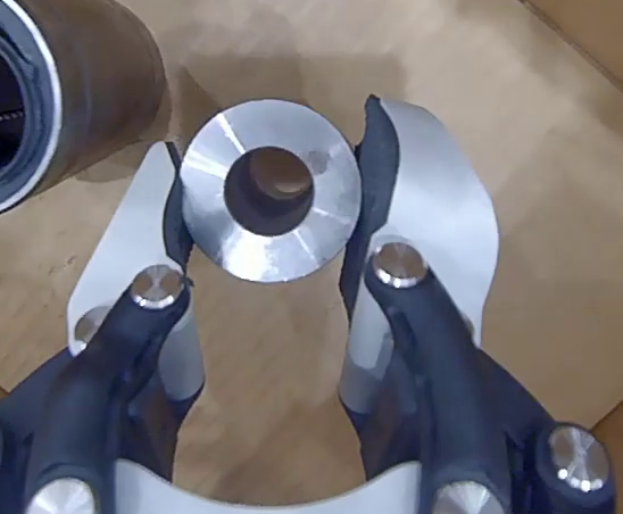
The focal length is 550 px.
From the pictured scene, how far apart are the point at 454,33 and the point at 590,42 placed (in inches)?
1.46

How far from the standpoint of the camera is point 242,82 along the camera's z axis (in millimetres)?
160

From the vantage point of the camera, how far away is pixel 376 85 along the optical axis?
0.158m

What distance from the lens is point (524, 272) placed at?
0.176 meters

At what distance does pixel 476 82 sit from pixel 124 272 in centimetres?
11.6

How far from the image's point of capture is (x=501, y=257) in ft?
0.575

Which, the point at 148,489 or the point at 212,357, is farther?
the point at 212,357

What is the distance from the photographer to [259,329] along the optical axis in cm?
18.9

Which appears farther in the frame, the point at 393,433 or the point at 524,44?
the point at 524,44

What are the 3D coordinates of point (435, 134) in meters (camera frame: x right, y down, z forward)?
(0.022, -0.022, 0.098)

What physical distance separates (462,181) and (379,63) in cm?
7.8

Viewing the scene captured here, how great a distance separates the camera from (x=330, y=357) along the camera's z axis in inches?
7.53

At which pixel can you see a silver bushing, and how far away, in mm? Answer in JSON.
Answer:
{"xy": [216, 232], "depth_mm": 114}

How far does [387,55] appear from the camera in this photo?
155mm

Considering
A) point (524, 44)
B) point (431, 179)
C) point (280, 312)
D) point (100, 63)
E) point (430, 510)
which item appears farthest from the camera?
point (280, 312)

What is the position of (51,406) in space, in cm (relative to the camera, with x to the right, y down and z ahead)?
(-3.5, 2.0, 7.4)

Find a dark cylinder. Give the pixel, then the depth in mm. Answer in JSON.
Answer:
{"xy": [101, 69], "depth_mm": 113}

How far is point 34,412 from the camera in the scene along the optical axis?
0.081 meters

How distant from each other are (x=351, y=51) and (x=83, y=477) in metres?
0.129
